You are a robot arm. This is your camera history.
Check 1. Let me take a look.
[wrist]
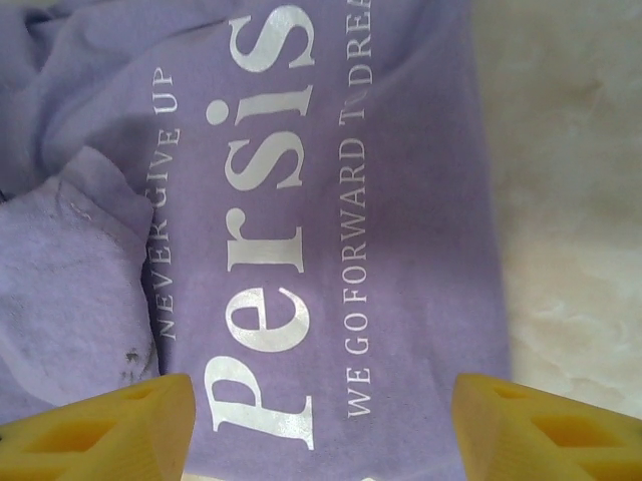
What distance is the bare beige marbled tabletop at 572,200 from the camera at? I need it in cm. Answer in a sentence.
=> The bare beige marbled tabletop at 572,200 sits about 15.6 cm away.
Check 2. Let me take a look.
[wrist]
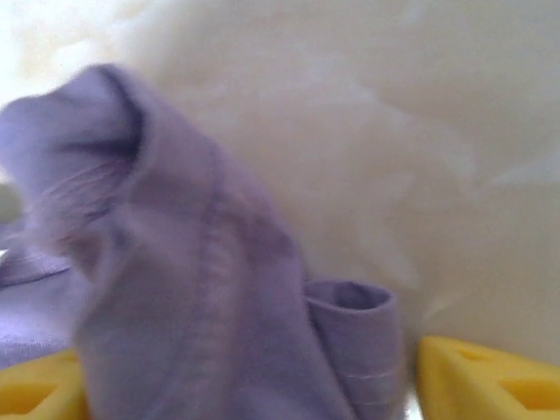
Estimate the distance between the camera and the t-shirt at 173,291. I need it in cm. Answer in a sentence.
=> It's roughly 7.2 cm from the lens.
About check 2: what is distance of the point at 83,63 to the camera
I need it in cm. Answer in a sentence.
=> It's roughly 11.1 cm from the lens.
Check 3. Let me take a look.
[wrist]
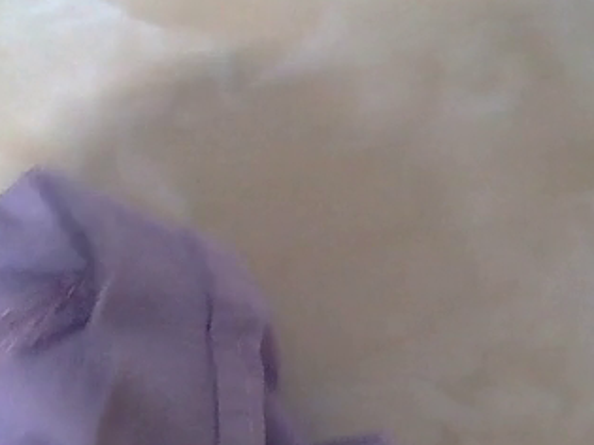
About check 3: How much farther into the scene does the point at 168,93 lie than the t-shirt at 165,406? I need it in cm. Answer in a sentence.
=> The gap is 3.0 cm.
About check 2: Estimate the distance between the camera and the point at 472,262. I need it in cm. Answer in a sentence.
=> Its depth is about 8.7 cm.
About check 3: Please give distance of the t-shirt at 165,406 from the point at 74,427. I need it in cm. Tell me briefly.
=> About 1.5 cm.
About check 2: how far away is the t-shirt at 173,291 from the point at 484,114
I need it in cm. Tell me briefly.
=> Somewhere around 7.1 cm.
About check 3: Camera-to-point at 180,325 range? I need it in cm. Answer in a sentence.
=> I'd estimate 12.4 cm.
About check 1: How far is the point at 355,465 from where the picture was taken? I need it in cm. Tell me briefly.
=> Close to 15.5 cm.
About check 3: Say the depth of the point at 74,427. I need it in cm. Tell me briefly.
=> Approximately 11.6 cm.
